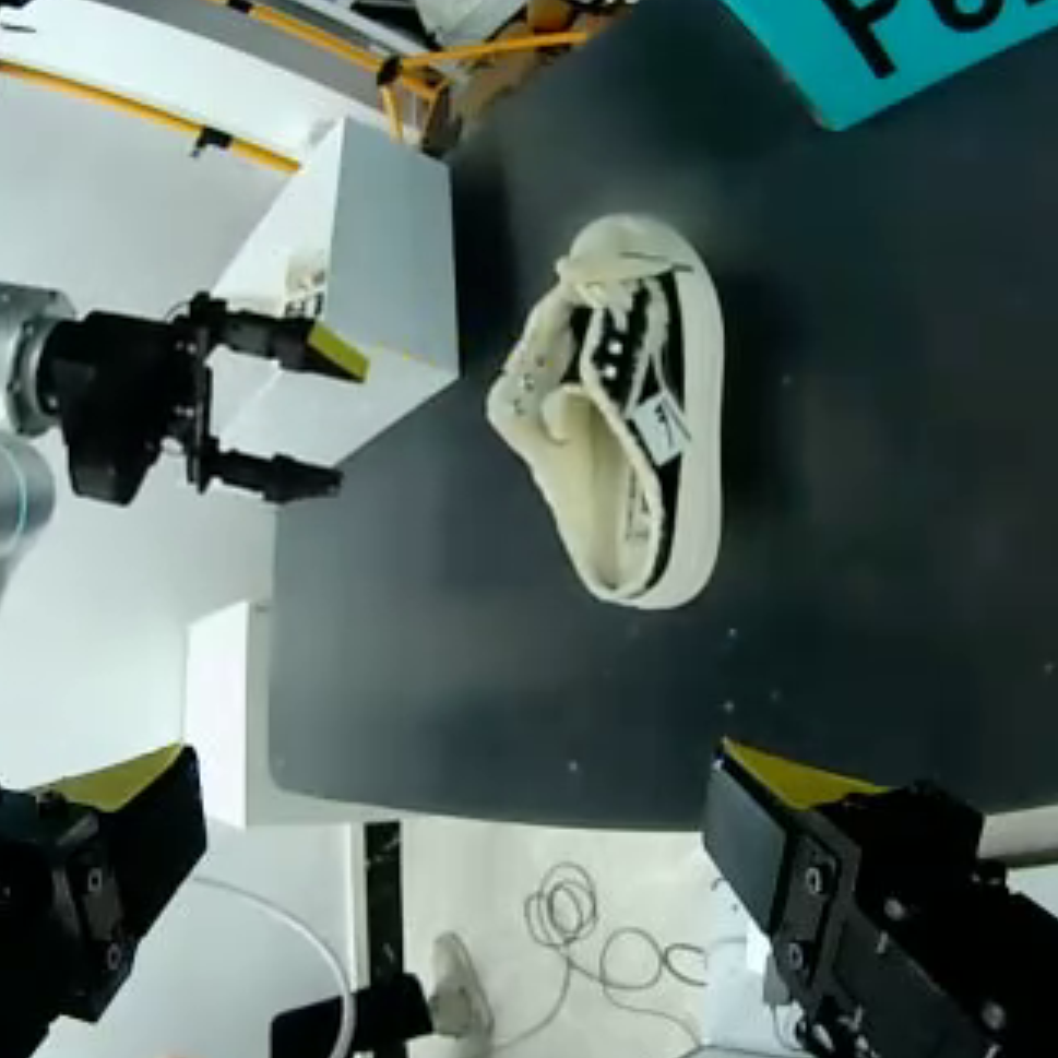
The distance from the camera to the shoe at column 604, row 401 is thirty-five centimetres.
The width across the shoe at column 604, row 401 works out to thirteen centimetres.
